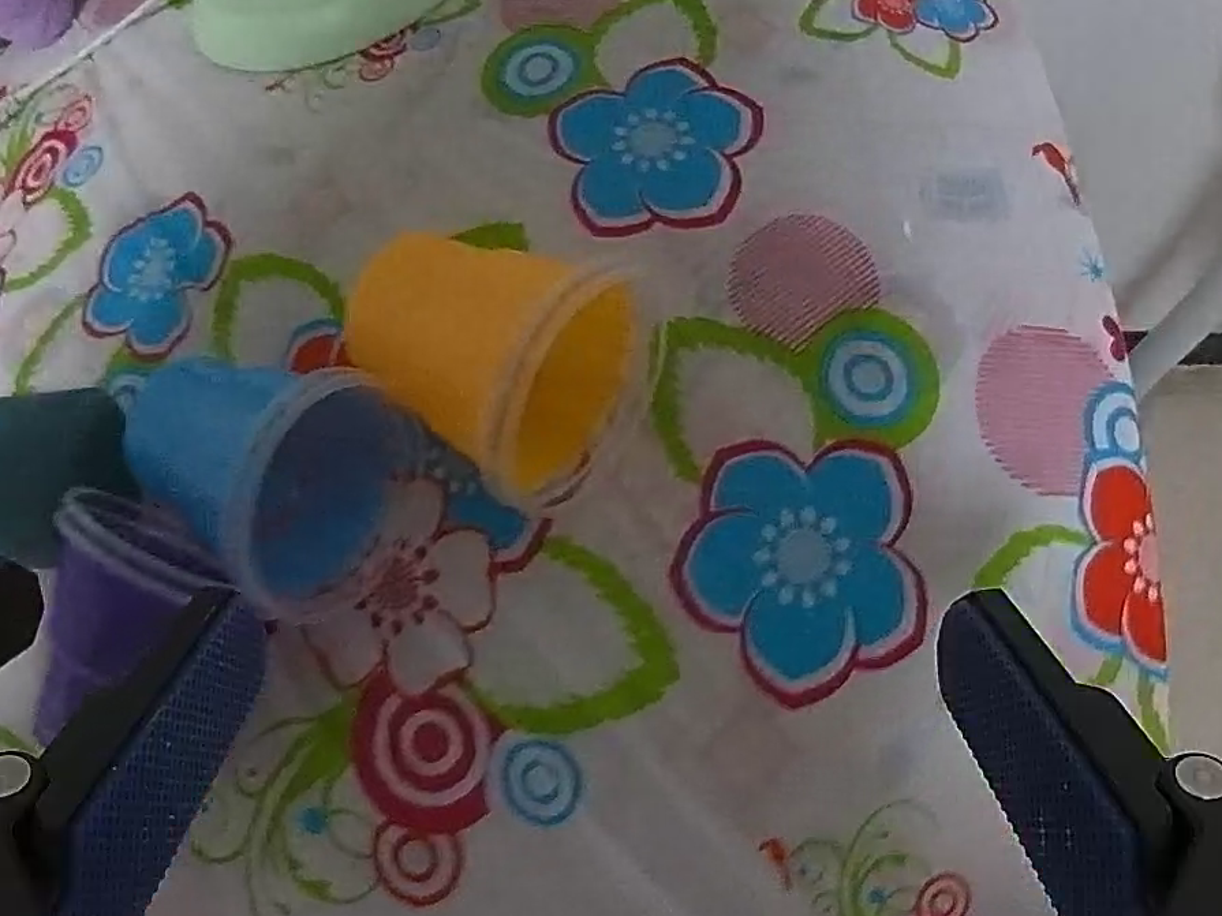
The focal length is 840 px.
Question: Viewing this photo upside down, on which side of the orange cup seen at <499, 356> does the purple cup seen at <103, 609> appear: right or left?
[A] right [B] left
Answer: [A] right

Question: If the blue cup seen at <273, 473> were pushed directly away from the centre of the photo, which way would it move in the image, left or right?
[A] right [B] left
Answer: [B] left

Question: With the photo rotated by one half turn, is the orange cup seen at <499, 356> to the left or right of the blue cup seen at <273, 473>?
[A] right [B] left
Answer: [B] left

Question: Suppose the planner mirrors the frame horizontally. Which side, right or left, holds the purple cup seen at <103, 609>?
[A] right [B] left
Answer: [A] right

